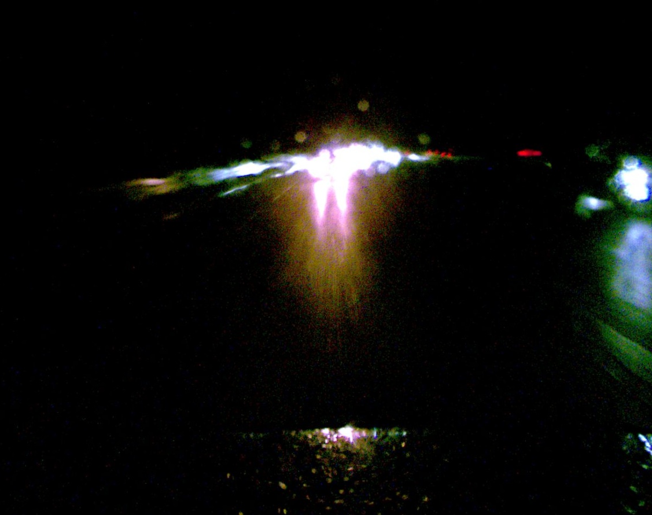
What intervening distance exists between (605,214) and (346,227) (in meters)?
5.98

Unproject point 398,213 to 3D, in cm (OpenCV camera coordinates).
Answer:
(188, -113, 1367)

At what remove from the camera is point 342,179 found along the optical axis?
29.1 m

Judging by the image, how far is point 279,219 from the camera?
1332 cm

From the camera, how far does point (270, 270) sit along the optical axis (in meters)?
7.79

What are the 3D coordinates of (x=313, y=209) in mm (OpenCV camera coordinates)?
(-378, -1353, 15254)

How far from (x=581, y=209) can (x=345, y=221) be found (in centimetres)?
594

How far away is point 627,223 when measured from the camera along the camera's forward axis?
35.8 feet

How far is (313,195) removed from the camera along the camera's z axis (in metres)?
20.4

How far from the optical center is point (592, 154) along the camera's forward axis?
1479 cm

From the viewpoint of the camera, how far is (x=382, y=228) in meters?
11.3

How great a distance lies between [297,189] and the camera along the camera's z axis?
23.3m

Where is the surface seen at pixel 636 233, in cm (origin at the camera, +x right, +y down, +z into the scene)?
(567, -43, 967)

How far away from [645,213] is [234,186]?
1801cm

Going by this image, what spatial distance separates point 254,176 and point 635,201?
75.6 feet

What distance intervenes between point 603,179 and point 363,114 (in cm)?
1267

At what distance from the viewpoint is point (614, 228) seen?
1029 centimetres
